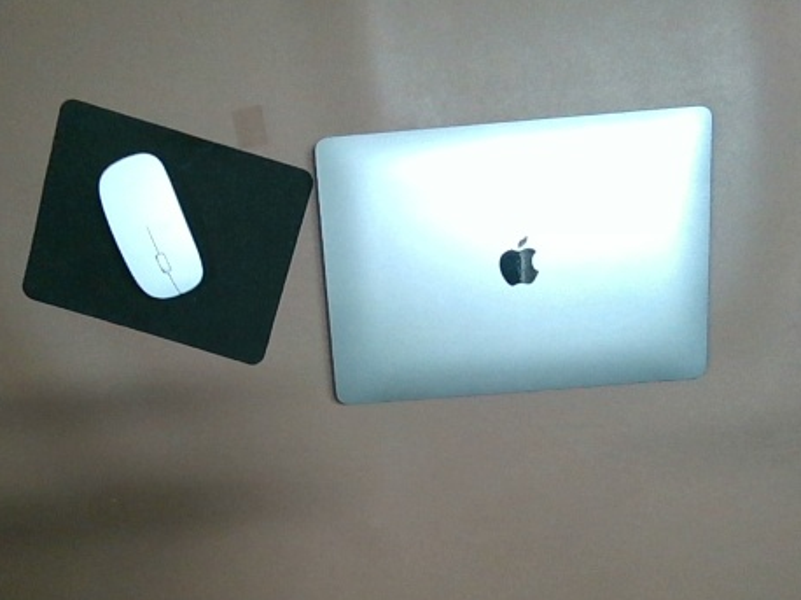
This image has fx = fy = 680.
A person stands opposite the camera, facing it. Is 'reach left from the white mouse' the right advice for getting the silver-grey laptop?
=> yes
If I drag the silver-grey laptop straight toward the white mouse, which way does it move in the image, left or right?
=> left
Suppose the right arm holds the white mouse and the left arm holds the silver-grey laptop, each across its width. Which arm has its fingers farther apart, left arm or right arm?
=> left arm
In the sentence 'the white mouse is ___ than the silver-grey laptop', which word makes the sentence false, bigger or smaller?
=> bigger
